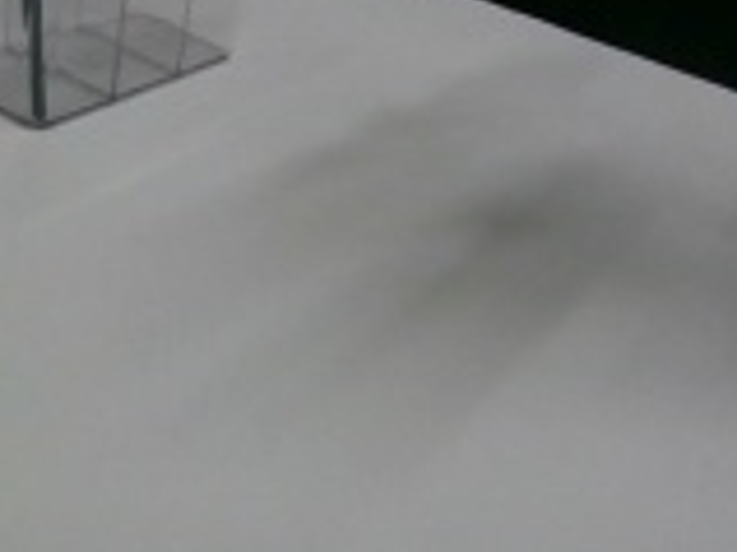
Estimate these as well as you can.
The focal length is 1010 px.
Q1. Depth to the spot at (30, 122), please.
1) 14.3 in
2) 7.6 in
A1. 1

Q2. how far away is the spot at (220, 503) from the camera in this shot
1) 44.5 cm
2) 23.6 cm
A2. 2

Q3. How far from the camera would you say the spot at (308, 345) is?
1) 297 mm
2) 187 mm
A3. 1

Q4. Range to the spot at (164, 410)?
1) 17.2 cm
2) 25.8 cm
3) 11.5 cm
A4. 2

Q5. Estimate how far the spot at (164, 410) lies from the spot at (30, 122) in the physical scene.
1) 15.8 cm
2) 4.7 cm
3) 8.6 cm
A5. 1

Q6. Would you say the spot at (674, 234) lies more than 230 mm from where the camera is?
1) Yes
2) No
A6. 1

